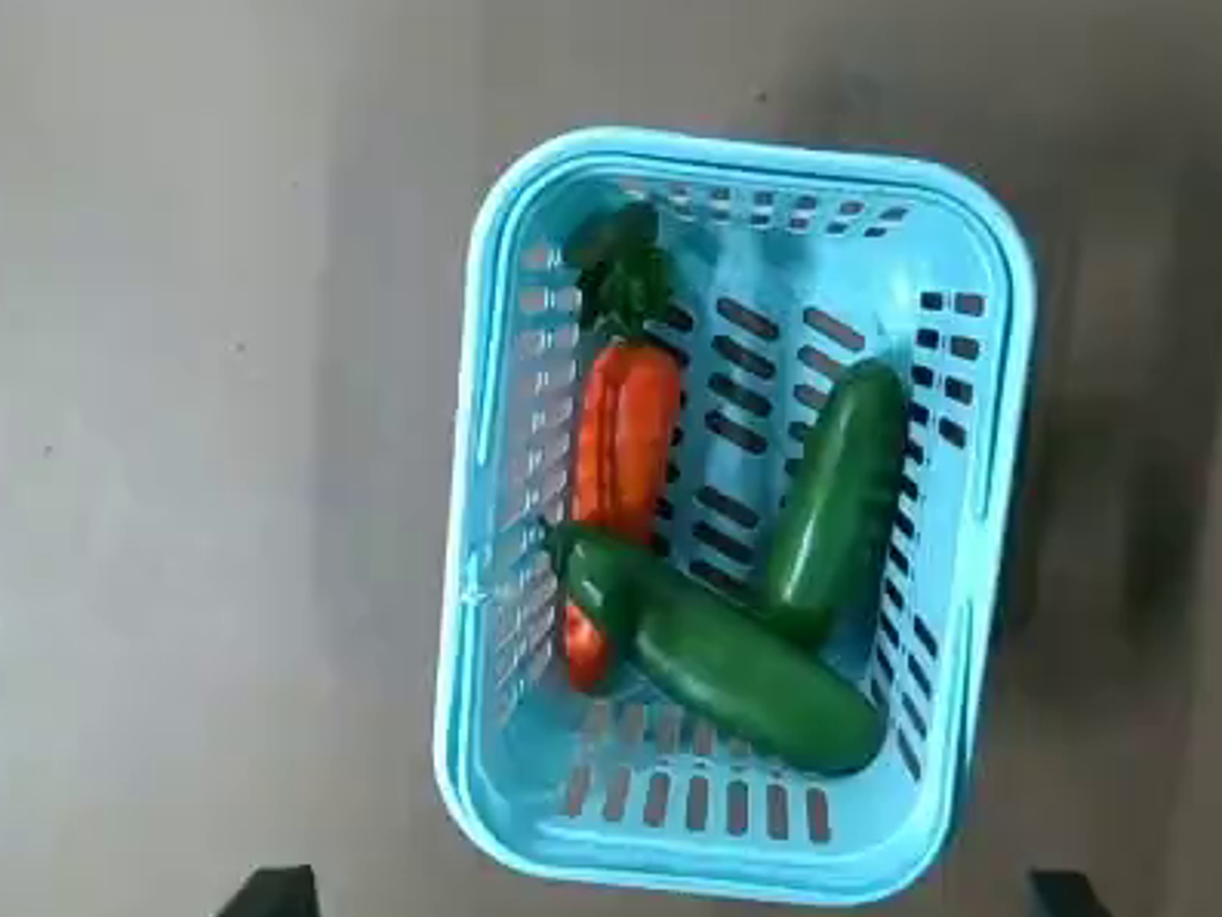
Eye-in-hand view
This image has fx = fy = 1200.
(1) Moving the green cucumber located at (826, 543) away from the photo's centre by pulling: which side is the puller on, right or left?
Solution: Right
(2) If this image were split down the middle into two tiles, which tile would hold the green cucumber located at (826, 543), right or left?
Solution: Right
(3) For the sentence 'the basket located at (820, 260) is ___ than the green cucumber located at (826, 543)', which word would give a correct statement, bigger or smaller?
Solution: Bigger
